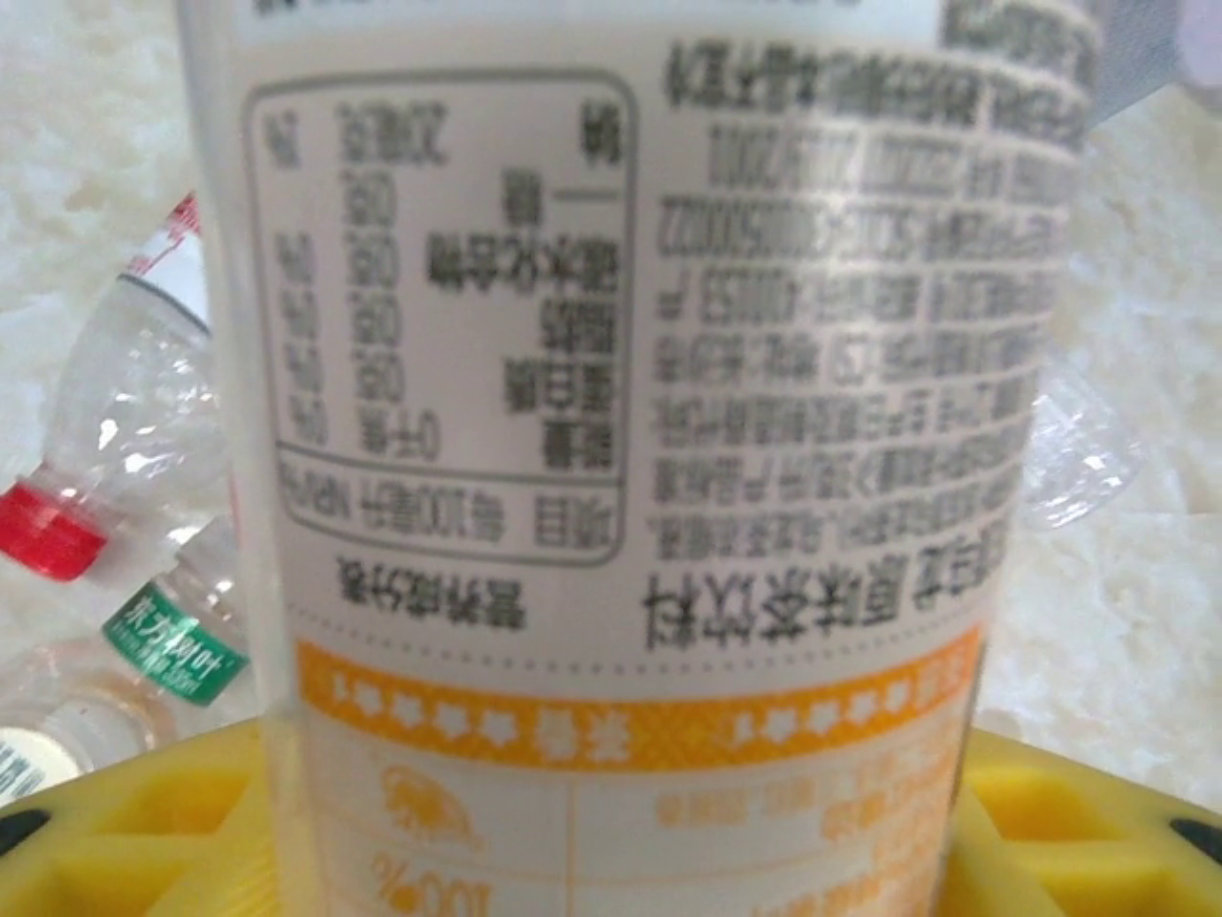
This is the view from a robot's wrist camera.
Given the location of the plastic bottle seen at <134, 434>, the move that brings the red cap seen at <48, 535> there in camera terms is 0.5 inches right, 1.2 inches up and 0.8 inches forward.
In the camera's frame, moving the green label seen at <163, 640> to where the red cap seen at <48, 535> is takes 1.4 inches left, 1.2 inches up and 0.1 inches forward.
